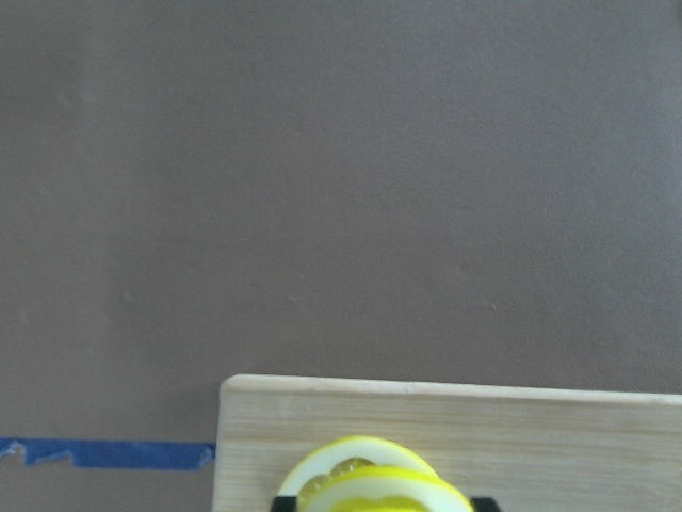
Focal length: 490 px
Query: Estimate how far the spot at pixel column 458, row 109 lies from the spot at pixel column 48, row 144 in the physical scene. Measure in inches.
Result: 6.8
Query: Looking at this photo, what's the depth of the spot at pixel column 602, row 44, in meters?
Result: 0.199
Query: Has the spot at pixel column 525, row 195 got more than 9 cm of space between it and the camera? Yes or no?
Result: Yes
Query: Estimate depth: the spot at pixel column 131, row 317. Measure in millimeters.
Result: 197
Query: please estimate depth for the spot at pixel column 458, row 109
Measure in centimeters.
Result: 20.0
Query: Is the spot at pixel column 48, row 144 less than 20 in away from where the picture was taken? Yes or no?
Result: Yes
